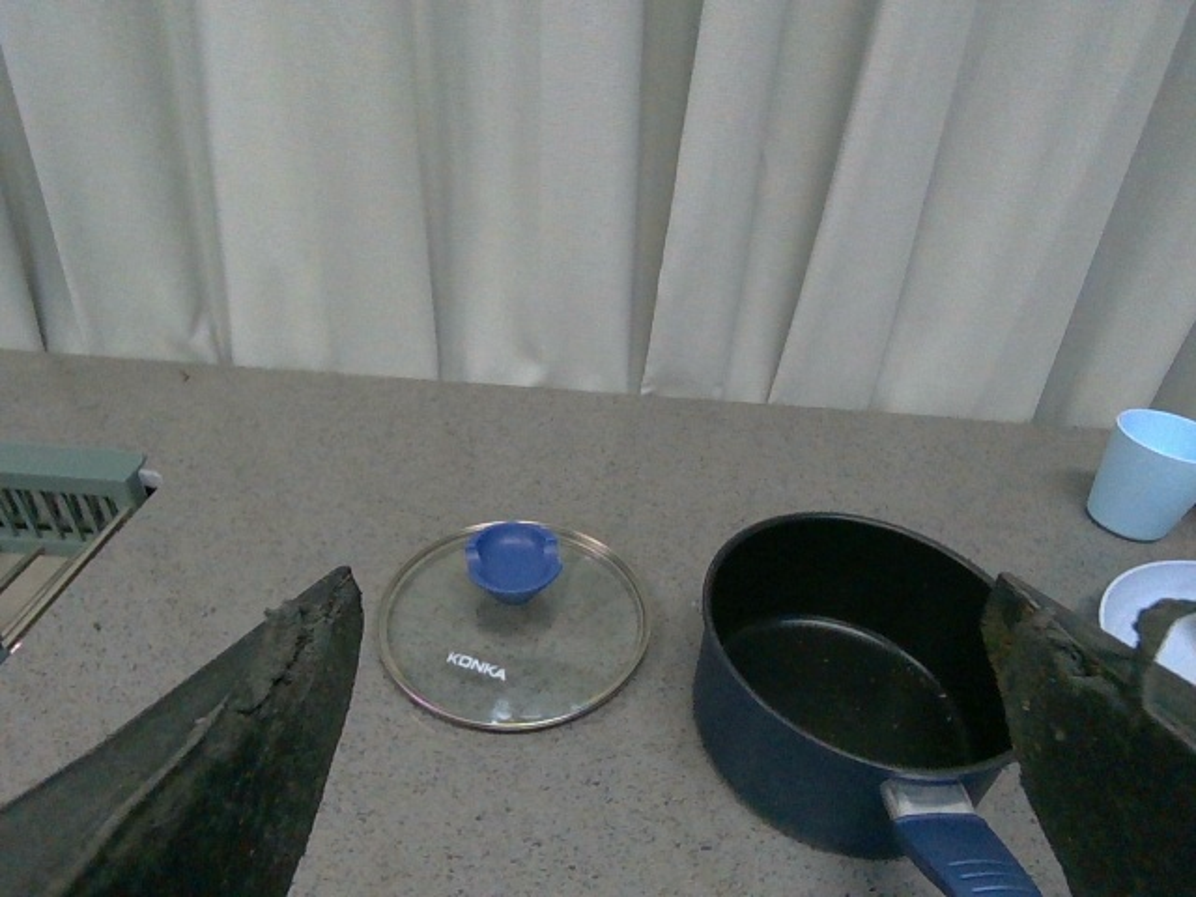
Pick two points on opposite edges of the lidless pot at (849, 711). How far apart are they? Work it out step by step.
True size ≈ 18.0 cm
Edge pixels: (822, 514), (874, 856)
Size in pixels = √((874 - 822)² + (856 - 514)²) = 346 px
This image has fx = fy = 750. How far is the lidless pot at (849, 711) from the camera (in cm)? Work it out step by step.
Depth = focal length · true size / size in pixels = 750 · 18.0 / 346 = 39.0 cm
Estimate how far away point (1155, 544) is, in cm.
58.3
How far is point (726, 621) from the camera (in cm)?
44.4
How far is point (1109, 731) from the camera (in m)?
0.077
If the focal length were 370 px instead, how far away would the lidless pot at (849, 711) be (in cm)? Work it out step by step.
Depth = focal length · true size / size in pixels = 370 · 18.0 / 346 = 19.2 cm
